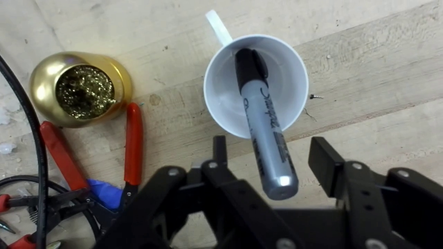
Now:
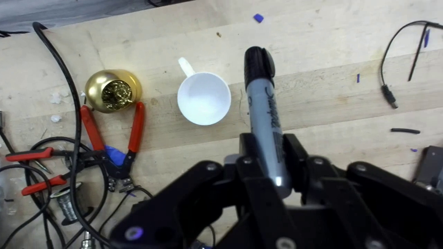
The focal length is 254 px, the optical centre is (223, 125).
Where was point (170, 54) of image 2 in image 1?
[170, 17]
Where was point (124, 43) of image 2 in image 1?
[94, 10]
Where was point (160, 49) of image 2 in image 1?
[152, 11]
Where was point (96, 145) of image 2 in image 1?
[73, 182]
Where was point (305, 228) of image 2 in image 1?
on the gripper
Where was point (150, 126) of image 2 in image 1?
[153, 140]
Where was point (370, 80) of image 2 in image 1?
out of view
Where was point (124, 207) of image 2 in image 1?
out of view
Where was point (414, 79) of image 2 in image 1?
out of view
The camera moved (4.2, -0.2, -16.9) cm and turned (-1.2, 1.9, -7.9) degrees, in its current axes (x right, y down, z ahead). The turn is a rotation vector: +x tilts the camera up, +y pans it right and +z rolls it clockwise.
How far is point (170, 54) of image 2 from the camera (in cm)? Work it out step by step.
Same point in image 1: (170, 17)
Lens distortion: small
Without the rotation = (170, 17) rotated by (1.2, -1.9, 7.9) degrees = (177, 3)
Parallax in y = 3 - 54 = -51 px
Pixels from centre = 3 - 125 = -122 px
Depth = (focal length * move down - pixels from centre * move ahead) / parallax = (254 * (-0.2) - (-122) * (-16.9)) / (-51) = (-50.8 - 2061.8) / (-51) = -2112.6 / (-51) = 41.4 cm
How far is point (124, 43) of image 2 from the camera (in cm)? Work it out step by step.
Same point in image 1: (94, 10)
Lens distortion: small
Without the rotation = (94, 10) rotated by (1.2, -1.9, 7.9) degrees = (100, -16)
Parallax in y = -16 - 43 = -59 px
Pixels from centre = -16 - 125 = -141 px
Depth = (focal length * move down - pixels from centre * move ahead) / parallax = (254 * (-0.2) - (-141) * (-16.9)) / (-59) = (-50.8 - 2382.9) / (-59) = -2433.7 / (-59) = 41.2 cm
